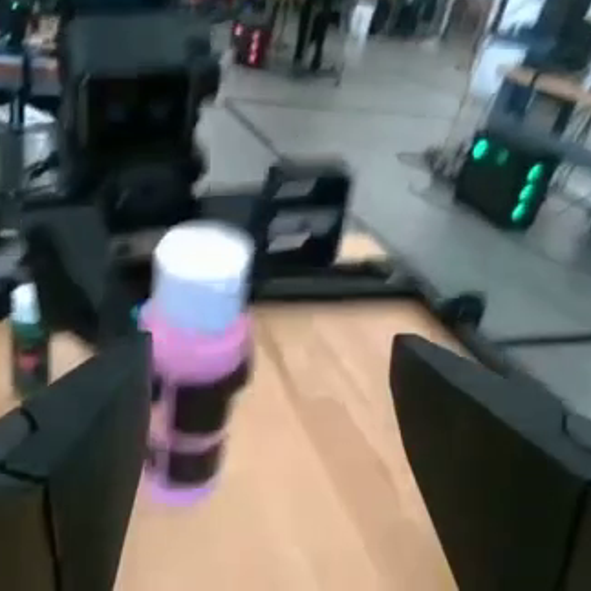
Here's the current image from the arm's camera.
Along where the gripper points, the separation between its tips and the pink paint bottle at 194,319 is 0.06 m.
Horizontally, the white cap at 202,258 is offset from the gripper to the left.
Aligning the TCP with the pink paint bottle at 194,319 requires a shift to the left.
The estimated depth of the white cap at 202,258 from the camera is 0.17 m.
